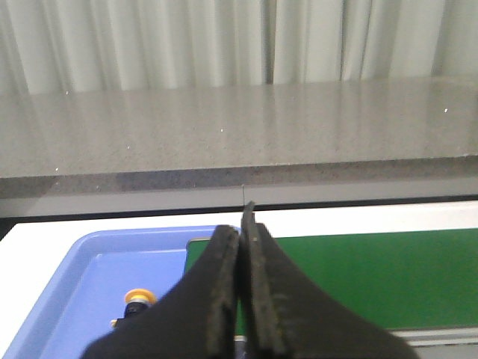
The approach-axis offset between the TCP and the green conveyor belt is 23.3 centimetres.
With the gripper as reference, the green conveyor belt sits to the right.
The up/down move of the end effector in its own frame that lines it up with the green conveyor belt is 18.6 centimetres down.
